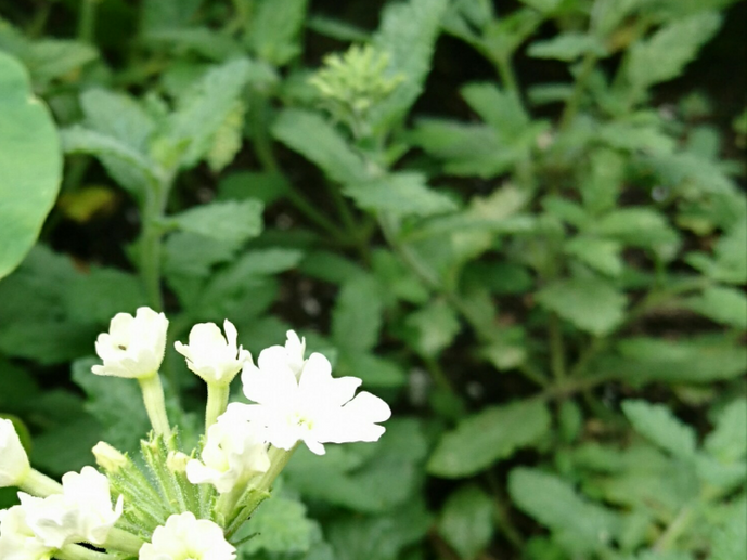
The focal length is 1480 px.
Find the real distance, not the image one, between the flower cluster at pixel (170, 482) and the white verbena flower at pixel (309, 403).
Close to 1.9 centimeters.
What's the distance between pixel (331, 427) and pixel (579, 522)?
Best guess: 10.8 centimeters.
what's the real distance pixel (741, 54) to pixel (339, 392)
About 20.8 centimeters.
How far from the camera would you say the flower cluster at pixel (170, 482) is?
It's 16.8 centimeters away.
